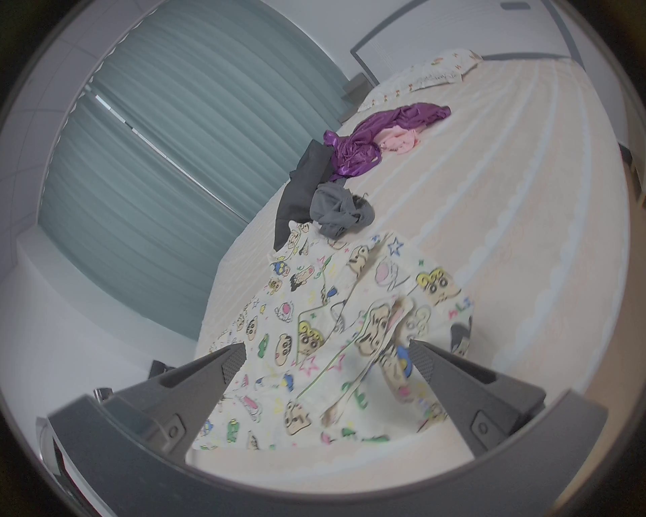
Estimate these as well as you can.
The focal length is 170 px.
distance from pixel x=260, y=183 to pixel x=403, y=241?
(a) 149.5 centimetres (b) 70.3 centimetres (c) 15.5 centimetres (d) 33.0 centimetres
a
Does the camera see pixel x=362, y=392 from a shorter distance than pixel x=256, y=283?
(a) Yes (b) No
a
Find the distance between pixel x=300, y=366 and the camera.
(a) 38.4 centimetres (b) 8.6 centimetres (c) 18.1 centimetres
c
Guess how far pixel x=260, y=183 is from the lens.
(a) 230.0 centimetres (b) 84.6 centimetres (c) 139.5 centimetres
c
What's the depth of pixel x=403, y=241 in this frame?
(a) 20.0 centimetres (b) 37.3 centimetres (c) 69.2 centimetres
a
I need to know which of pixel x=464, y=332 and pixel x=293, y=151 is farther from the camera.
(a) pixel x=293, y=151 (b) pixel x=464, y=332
a
